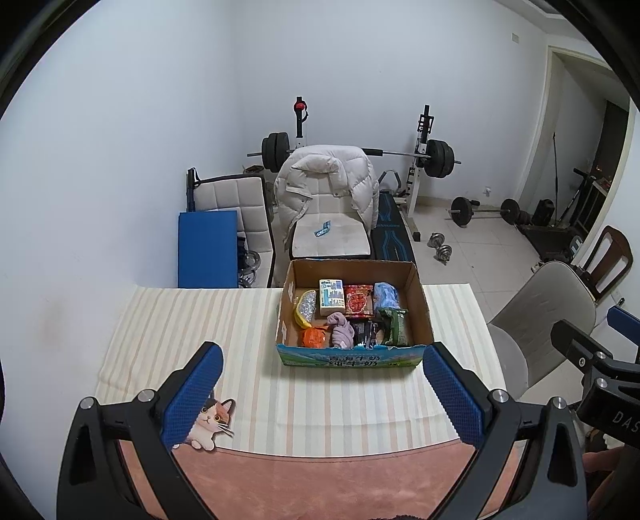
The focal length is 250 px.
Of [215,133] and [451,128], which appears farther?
[451,128]

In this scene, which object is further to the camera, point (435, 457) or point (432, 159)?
point (432, 159)

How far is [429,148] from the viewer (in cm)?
158.1

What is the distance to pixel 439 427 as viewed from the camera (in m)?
0.424

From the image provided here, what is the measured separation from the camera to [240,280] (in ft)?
3.605

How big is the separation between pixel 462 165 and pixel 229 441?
8.588 ft

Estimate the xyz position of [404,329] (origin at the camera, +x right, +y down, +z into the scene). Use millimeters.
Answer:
(193, 134, 541)

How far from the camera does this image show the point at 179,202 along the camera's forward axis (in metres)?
0.963

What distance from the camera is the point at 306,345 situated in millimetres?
524

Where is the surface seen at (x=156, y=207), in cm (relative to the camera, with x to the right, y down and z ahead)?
(-65.5, -25.5, 79.4)

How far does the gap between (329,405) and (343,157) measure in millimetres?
1208

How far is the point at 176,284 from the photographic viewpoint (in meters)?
0.977

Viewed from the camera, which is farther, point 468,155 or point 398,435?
point 468,155

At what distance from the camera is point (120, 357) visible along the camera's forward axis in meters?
0.522

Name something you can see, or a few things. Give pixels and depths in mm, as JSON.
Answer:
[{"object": "white-and-blue tissue pack", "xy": [331, 296], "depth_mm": 614}, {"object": "cat sticker", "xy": [212, 424], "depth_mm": 438}, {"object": "open cardboard box", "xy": [354, 358], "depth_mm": 489}, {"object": "green pouch", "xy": [394, 326], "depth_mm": 541}, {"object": "red snack bag", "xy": [359, 300], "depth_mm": 627}, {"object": "lilac rolled cloth", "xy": [341, 328], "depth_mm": 563}]

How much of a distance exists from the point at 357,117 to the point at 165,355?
202.9 centimetres

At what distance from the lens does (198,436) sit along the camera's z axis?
41.3cm

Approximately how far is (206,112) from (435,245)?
1.864m
